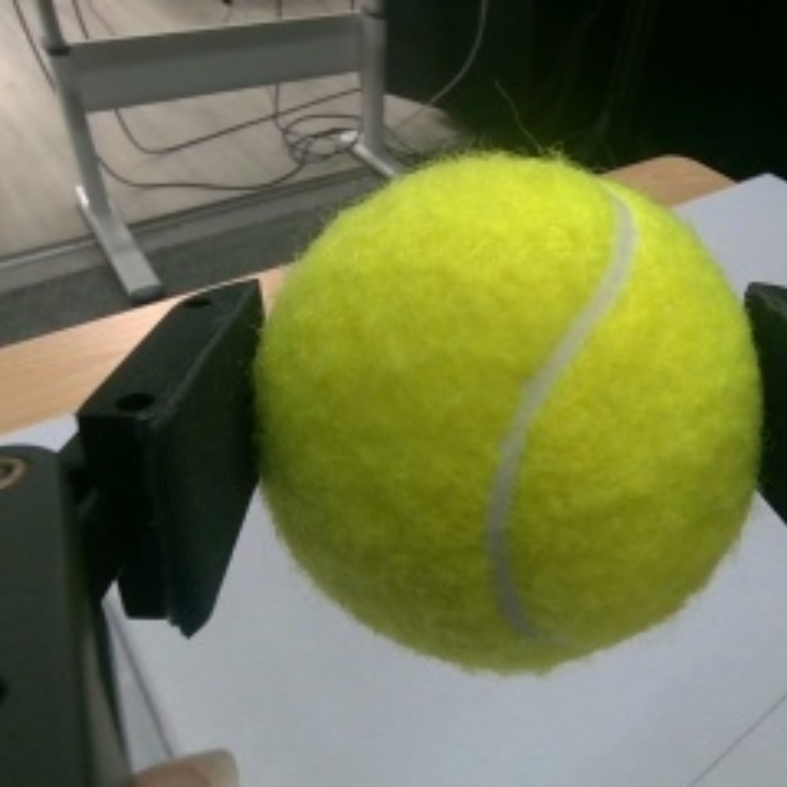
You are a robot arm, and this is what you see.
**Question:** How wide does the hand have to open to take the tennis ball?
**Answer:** 2.6 inches

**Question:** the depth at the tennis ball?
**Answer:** 3.1 inches

